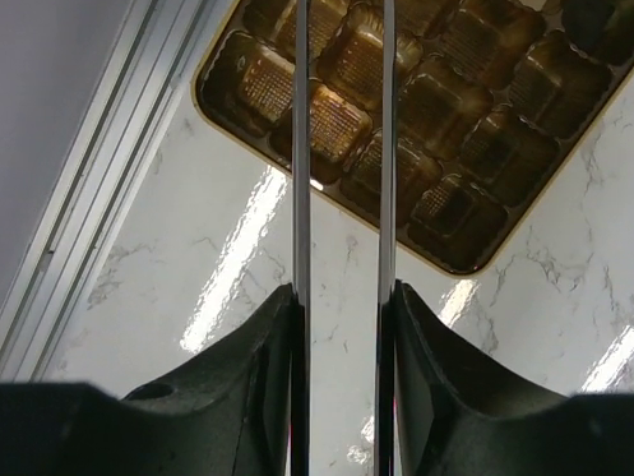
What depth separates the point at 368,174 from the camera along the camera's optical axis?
0.985 ft

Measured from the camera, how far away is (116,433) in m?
0.04

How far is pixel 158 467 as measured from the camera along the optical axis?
0.158 ft

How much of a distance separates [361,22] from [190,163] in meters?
0.13

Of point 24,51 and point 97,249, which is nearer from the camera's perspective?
point 24,51

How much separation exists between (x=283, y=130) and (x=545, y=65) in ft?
0.51

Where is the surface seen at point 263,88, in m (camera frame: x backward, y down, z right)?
(-0.297, -0.088, -0.031)

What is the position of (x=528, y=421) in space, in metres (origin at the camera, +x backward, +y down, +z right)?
(-0.042, 0.016, 0.018)

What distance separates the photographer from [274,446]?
0.321ft

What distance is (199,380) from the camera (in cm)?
7.9

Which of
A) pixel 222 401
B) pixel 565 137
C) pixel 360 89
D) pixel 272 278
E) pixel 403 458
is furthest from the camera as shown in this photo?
pixel 272 278

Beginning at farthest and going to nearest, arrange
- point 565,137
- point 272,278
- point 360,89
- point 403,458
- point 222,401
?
point 272,278 → point 360,89 → point 565,137 → point 403,458 → point 222,401

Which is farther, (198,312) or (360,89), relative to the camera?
(198,312)

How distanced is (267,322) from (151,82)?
0.26 m

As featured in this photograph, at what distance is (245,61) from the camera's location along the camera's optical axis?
11.26 inches

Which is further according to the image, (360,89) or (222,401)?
(360,89)

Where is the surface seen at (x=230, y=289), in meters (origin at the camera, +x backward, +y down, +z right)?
(-0.336, 0.034, -0.057)

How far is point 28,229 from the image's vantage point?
0.37 m

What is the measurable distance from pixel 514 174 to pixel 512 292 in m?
0.09

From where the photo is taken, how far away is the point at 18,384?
0.04m

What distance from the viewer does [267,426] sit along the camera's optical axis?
0.292 ft

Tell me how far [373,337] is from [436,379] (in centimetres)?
26.4

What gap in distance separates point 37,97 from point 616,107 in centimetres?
34.4
